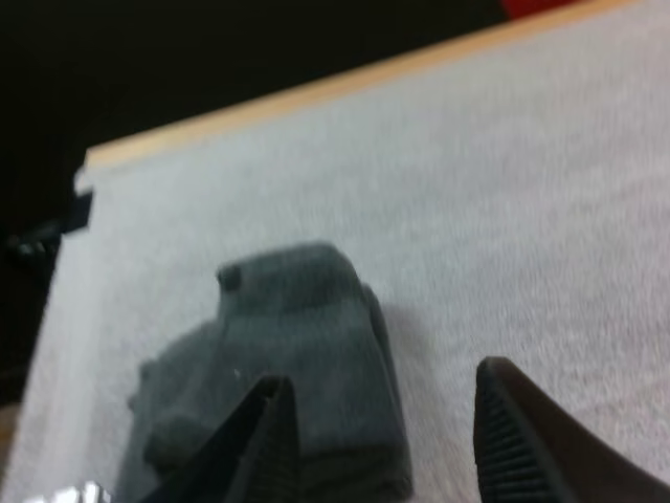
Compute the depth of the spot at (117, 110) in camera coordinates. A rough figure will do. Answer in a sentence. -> Looking through the camera, the spot at (117, 110) is about 79 centimetres away.
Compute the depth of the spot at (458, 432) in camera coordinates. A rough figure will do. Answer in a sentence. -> Looking through the camera, the spot at (458, 432) is about 34 centimetres away.
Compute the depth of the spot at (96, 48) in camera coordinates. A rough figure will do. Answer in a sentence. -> Looking through the camera, the spot at (96, 48) is about 76 centimetres away.
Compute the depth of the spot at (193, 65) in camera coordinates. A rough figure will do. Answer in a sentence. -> Looking through the camera, the spot at (193, 65) is about 77 centimetres away.
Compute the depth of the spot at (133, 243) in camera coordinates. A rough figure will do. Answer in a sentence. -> Looking through the camera, the spot at (133, 243) is about 57 centimetres away.
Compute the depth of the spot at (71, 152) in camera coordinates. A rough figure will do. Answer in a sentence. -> Looking through the camera, the spot at (71, 152) is about 81 centimetres away.
